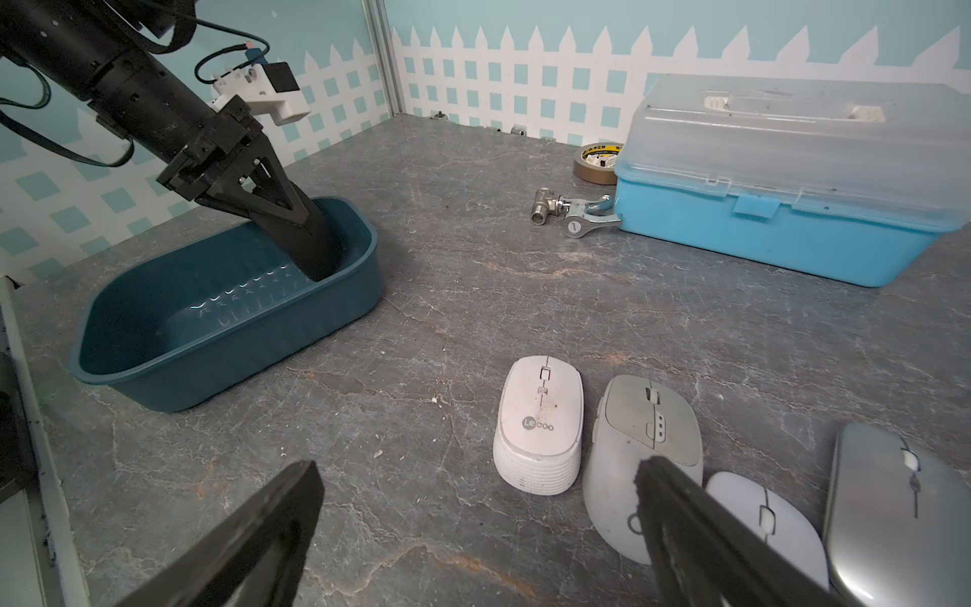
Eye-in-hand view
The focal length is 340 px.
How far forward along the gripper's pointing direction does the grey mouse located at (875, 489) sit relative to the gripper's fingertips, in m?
Roughly 0.069m.
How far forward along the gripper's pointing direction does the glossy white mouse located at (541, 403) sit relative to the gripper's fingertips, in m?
Roughly 0.117m.
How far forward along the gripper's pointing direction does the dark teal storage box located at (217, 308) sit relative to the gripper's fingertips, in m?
Roughly 0.272m.
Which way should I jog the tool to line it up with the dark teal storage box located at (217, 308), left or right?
My answer: left.
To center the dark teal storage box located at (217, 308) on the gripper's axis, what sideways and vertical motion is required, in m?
Move the gripper 0.299m to the left and 0.098m down.
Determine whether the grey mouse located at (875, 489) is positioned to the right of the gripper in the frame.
yes
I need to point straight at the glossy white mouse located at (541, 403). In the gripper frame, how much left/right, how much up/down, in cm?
To center the glossy white mouse located at (541, 403) on the tool axis, the gripper moves 4.2cm to the right and 8.1cm down.
